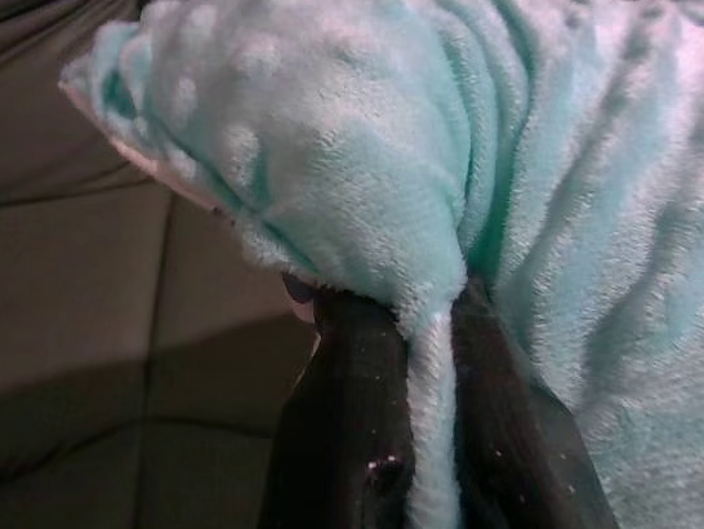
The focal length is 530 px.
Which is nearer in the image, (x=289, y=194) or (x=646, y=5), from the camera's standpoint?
(x=289, y=194)

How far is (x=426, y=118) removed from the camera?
0.086m

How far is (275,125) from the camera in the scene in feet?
0.273

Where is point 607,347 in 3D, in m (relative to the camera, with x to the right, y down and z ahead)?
(0.043, 0.014, 0.088)

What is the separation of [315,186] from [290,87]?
19 mm

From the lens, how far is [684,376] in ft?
0.269

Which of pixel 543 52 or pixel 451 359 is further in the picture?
pixel 543 52

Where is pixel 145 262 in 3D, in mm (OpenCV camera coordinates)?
(-206, -2, 535)

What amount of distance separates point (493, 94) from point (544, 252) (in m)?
0.032

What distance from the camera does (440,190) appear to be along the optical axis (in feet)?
0.274

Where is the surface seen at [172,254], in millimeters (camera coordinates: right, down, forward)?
(-182, -10, 544)

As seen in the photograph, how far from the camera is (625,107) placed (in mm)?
98

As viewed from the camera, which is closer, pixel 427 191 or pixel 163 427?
pixel 427 191

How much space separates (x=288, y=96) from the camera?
0.084 metres

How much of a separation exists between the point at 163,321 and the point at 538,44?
0.446m

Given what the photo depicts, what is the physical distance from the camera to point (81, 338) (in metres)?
0.469

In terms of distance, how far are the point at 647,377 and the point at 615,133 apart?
4.4 centimetres

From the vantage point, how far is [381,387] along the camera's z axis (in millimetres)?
64

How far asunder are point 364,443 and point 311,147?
4.2 centimetres

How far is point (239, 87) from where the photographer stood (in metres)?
0.091

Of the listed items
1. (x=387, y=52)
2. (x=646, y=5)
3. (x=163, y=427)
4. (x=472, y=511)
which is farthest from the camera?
(x=163, y=427)

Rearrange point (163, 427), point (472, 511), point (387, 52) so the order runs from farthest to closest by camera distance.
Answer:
point (163, 427) → point (387, 52) → point (472, 511)
